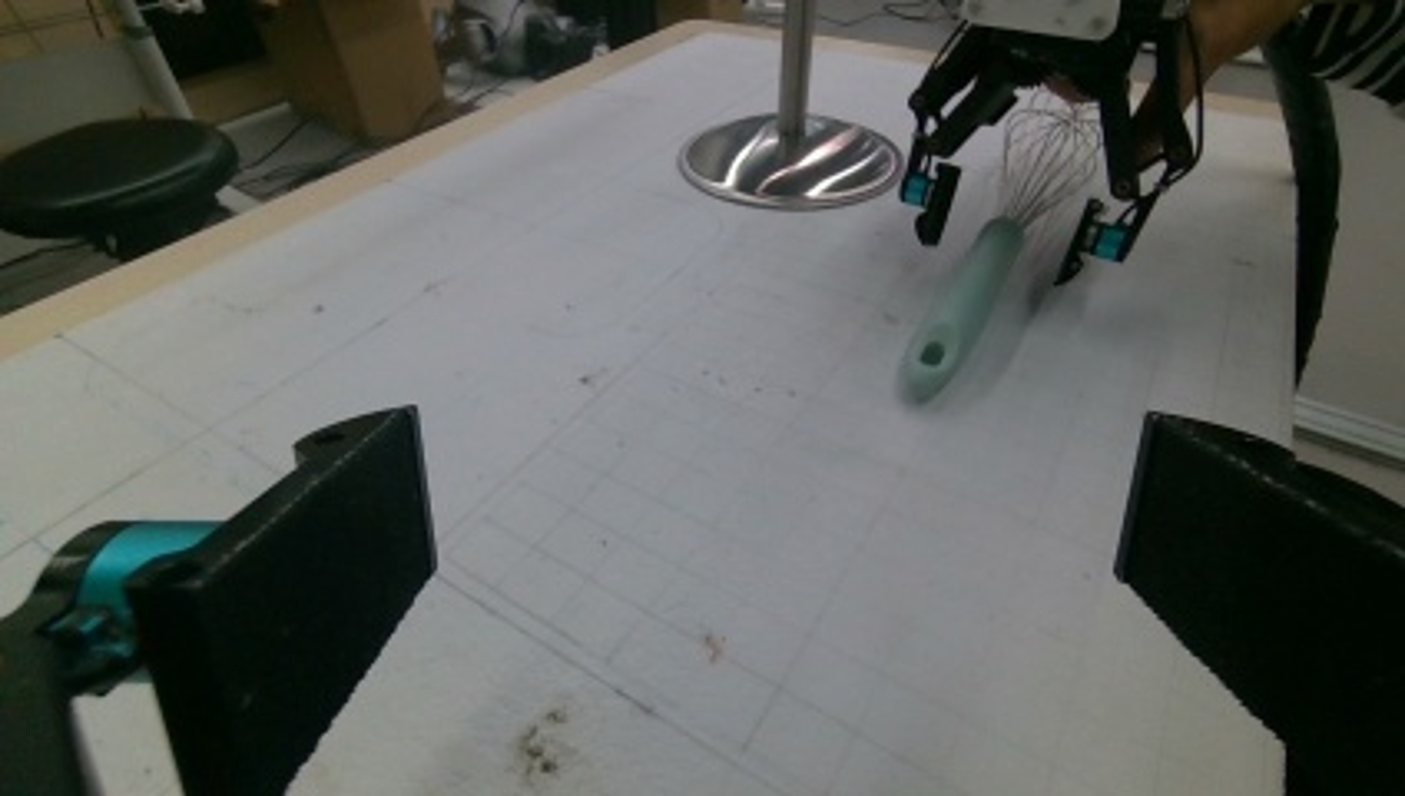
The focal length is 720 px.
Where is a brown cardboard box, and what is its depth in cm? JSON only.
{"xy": [349, 44], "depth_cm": 190.8}
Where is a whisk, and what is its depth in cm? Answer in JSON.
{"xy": [1052, 127], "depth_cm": 51.7}
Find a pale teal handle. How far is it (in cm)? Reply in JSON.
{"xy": [952, 323], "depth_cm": 30.3}
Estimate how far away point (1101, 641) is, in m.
0.216
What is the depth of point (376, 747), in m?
0.197
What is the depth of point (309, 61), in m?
2.010
